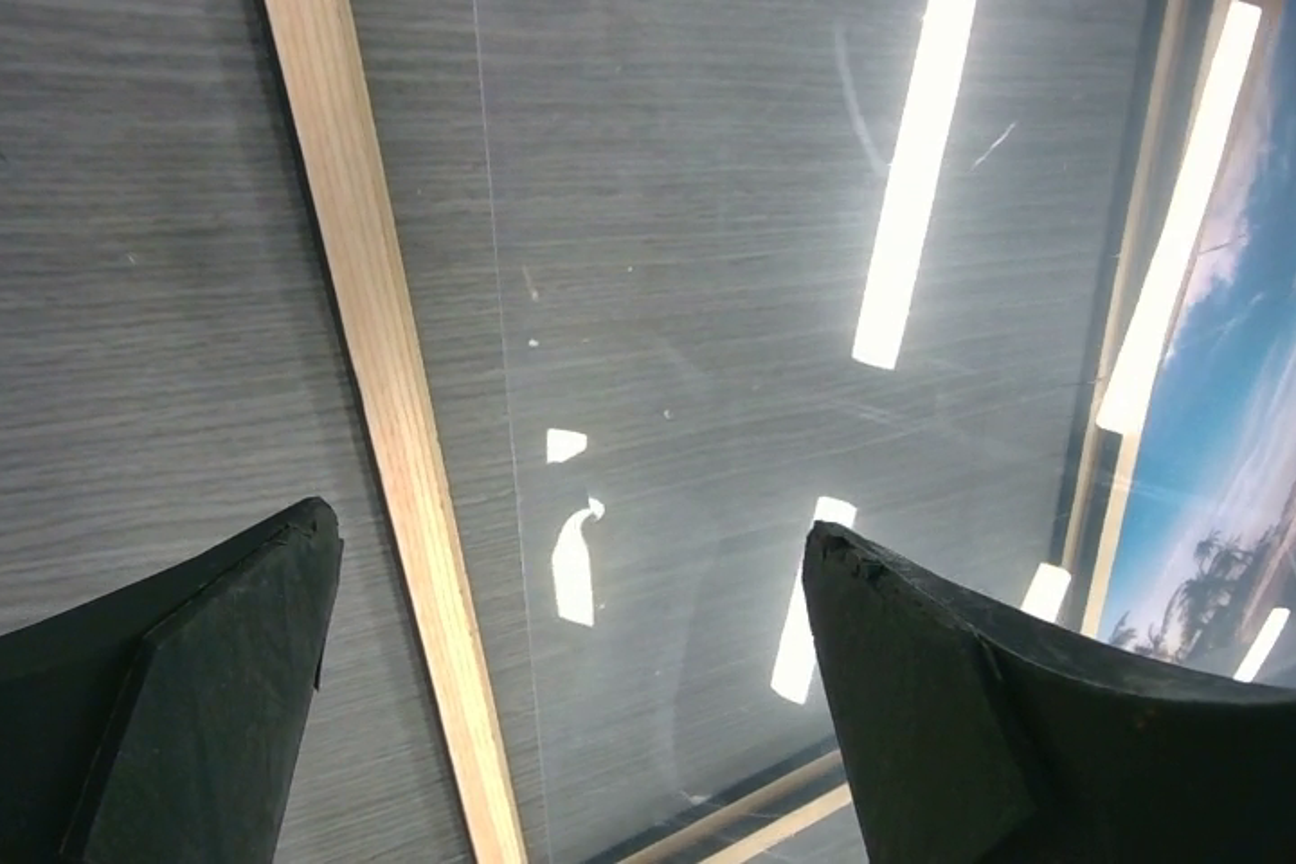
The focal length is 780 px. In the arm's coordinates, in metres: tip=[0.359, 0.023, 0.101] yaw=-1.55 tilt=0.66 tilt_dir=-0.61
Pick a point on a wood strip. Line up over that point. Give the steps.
Wood strip: pixel (323, 80)
Going straight down, the gripper lands at: (447, 399)
Offset right in the picture: about -0.026 m
Offset up in the picture: about 0.084 m
Picture right, in the arm's axes = (cos(yaw), sin(yaw)) = (cos(-1.55), sin(-1.55)) = (0.021, -1.000)
Picture up, in the arm's axes = (-sin(yaw), cos(yaw)) = (1.000, 0.021)
Move = offset right * picture right + offset up * picture up = -0.026 * (0.021, -1.000) + 0.084 * (1.000, 0.021) = (0.083, 0.028) m
Goal = tip + move = (0.359, 0.023) + (0.083, 0.028) = (0.442, 0.051) m
Distance to move = sqrt(0.083^2 + 0.028^2) = 0.088 m
Already lined up (within 0.02 m)? 0.088 >= 0.02, so no
